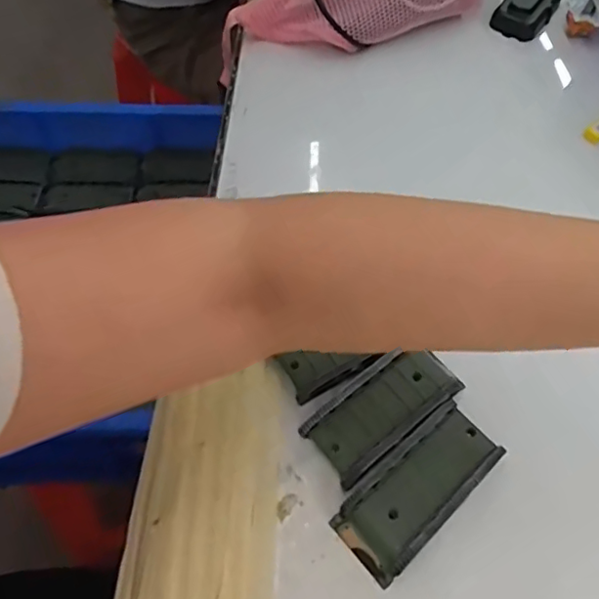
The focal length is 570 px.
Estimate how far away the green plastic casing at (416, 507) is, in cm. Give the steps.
Opposite edges: (473, 424), (355, 556)
Real size ≈ 9.7 cm
Size in pixels = sqrt((473 - 355)^2 + (556 - 424)^2) = 177 px
Distance from the camera = focal length * real size / size in pixels = 570 * 9.7 / 177 = 31.2 cm
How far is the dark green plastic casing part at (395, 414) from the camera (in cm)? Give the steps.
Opposite edges: (329, 461), (441, 362)
Real size ≈ 8.8 cm
Size in pixels = sqrt((441 - 329)^2 + (461 - 362)^2) = 149 px
Distance from the camera = focal length * real size / size in pixels = 570 * 8.8 / 149 = 33.7 cm
